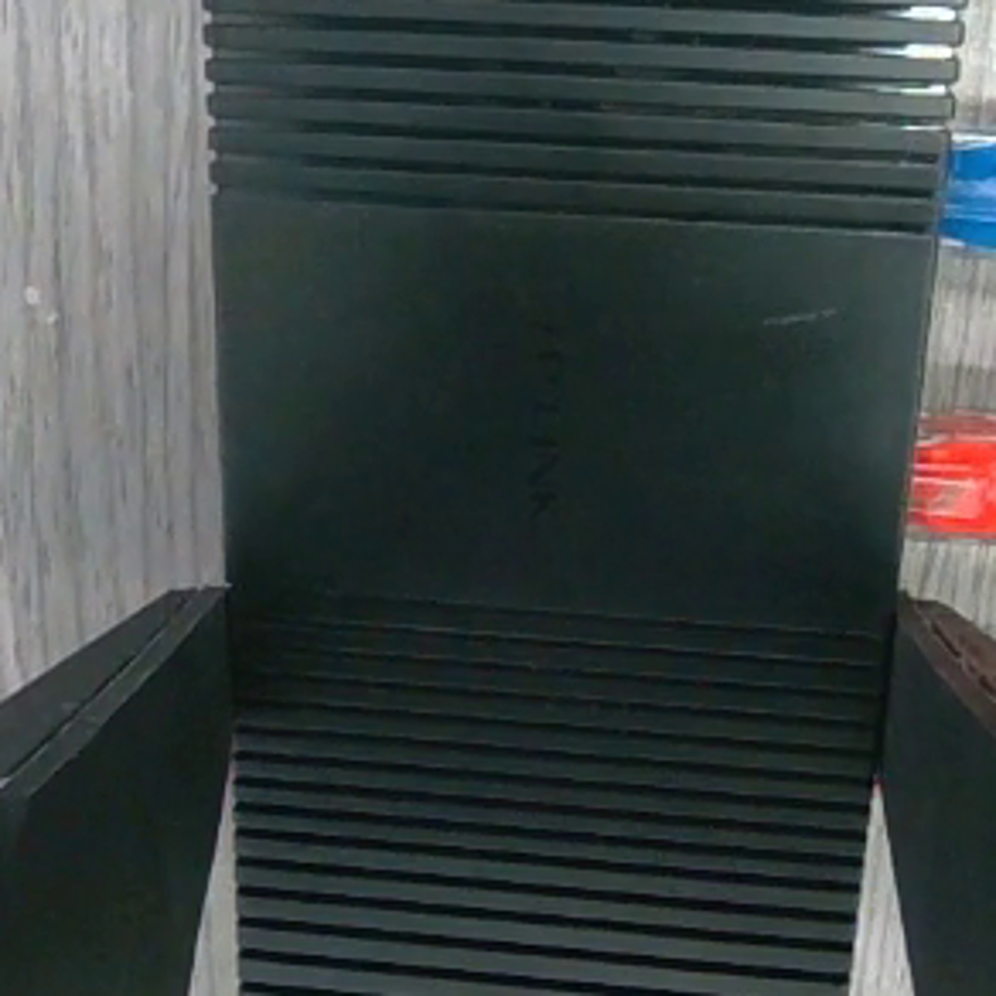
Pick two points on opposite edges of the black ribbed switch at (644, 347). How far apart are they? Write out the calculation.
Physical size ≈ 6.2 cm
Edges: (220, 347), (922, 347)
Apparent size = 922 − 220 = 702 px
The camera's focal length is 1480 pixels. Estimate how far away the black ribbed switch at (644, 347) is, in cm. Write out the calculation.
Distance = focal length × physical size ÷ apparent size = 1480 × 6.2 ÷ 702 = 13.1 cm
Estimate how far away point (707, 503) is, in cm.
13.3
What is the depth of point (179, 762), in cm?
12.7
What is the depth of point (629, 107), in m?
0.121
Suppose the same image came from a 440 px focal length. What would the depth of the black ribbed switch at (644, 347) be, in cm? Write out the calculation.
Distance = focal length × physical size ÷ apparent size = 440 × 6.2 ÷ 702 = 3.9 cm
